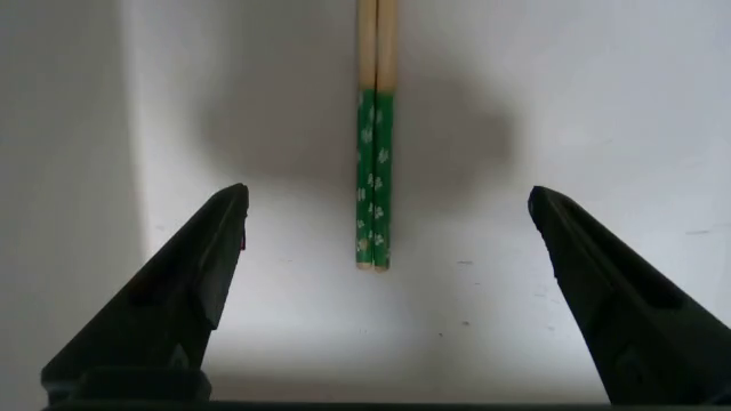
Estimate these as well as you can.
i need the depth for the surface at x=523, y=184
Its depth is about 16.1 centimetres.

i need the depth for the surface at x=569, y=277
Its depth is about 10.1 centimetres.

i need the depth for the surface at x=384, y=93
Its depth is about 14.7 centimetres.

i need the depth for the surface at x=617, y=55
Its depth is about 14.6 centimetres.

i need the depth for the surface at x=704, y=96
Its depth is about 14.9 centimetres.

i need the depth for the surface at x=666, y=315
Its depth is about 7.3 centimetres.

